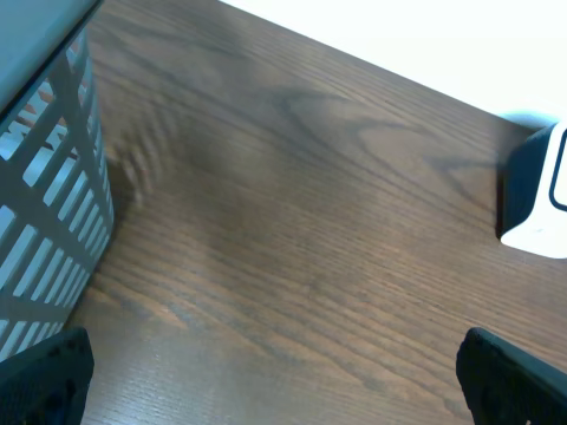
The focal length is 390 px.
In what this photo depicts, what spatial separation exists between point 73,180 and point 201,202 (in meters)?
0.17

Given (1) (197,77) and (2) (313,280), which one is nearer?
(2) (313,280)

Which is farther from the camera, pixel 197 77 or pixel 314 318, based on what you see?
pixel 197 77

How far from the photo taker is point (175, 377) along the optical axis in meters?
0.31

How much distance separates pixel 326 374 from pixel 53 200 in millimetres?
262

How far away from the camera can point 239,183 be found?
15.00 inches

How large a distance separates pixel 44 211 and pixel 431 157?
1.286 ft

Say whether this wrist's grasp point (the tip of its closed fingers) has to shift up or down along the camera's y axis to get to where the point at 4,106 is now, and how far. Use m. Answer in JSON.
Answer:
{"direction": "up", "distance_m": 0.061}

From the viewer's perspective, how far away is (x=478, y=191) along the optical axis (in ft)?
1.45

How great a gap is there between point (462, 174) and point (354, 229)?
0.15 m

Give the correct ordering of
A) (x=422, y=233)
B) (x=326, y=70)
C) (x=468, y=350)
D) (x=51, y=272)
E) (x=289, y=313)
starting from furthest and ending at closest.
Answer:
1. (x=326, y=70)
2. (x=422, y=233)
3. (x=289, y=313)
4. (x=51, y=272)
5. (x=468, y=350)

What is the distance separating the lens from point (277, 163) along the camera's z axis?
0.40m

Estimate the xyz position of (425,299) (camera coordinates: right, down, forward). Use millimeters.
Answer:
(141, 86, 384)

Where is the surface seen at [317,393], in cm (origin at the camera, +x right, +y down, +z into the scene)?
(2.9, 15.7, 33.2)

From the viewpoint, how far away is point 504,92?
0.45m

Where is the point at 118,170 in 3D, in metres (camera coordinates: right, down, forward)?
(-0.156, -0.040, 0.358)

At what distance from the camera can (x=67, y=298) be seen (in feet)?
0.92

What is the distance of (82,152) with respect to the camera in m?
0.20

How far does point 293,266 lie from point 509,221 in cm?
23.9

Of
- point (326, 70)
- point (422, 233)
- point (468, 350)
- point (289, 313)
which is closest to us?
point (468, 350)

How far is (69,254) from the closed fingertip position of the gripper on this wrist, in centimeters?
20.1

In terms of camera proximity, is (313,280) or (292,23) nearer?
(313,280)

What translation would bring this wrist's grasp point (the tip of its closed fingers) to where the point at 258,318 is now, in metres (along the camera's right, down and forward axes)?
(-0.020, 0.060, 0.247)

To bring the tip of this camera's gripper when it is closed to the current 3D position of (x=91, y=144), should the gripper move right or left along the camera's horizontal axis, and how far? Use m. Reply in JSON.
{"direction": "left", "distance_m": 0.101}

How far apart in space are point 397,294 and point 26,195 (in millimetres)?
325

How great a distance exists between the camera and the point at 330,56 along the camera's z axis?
0.46 meters

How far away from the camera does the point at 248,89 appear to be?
420mm
